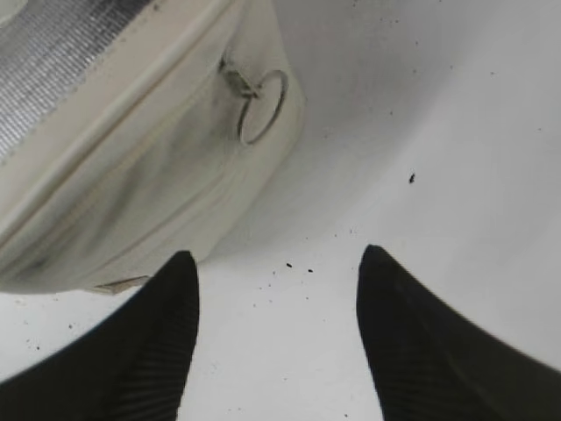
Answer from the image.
Camera-to-pixel (110, 194) range? Approximately 114 millimetres.
So how far away from us is pixel (52, 99) in this picture? Close to 106 millimetres.
Is it pixel (71, 231) or pixel (463, 210) that's farther from the camera? Pixel (463, 210) is the farther one.
Which one is deeper in the image, pixel (537, 178) or pixel (195, 188)? Pixel (537, 178) is farther.
Could you estimate how far pixel (95, 304) is from the camera? I'd say 249 millimetres.
